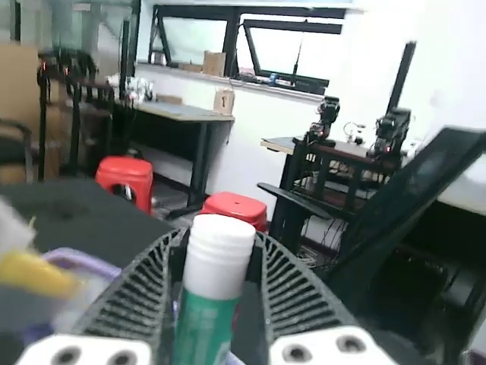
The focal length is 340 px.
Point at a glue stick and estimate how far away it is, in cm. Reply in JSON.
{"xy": [220, 246], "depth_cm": 11.1}
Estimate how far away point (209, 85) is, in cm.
229.4
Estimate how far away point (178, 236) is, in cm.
11.9
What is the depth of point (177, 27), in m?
2.485
